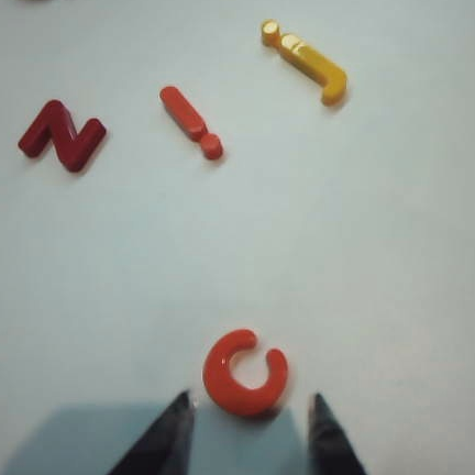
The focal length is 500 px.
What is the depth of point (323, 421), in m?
0.09
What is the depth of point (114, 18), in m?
0.20
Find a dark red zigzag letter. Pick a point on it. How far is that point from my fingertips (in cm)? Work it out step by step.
Where the fingertips would meet: at (249, 413), depth ≈ 9.5 cm
Dark red zigzag letter: at (53, 123), depth ≈ 17.3 cm
Ahead = object depth - fingertip depth = 17.3 - 9.5 = 7.8 cm
Right of the fingertips ≈ -7.5 cm
Down from the fingertips ≈ -6.9 cm
Straight-line distance = √(ahead² + right² + down²) = √(7.8² + (-7.5)² + (-6.9)²) = 12.8 cm
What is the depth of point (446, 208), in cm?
16.4
